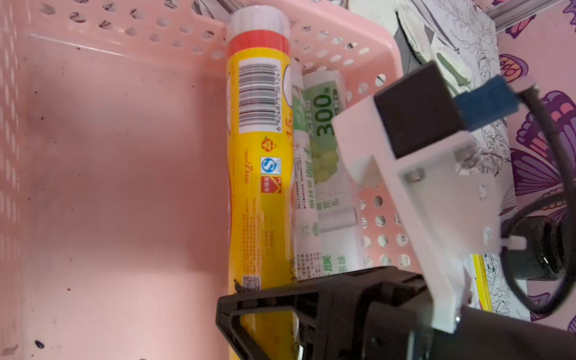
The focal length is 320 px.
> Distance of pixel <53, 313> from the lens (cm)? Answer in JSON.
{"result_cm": 15}
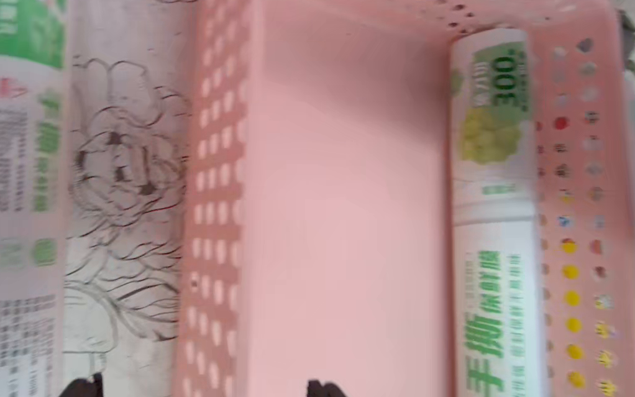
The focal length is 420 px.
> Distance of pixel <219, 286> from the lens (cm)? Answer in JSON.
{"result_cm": 16}
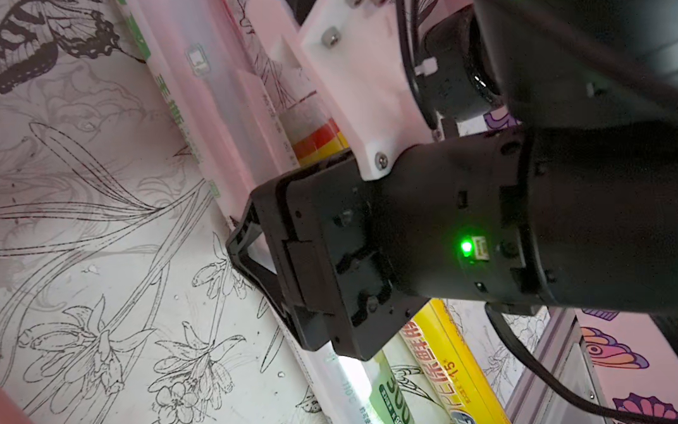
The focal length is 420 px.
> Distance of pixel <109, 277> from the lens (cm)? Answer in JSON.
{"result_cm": 20}
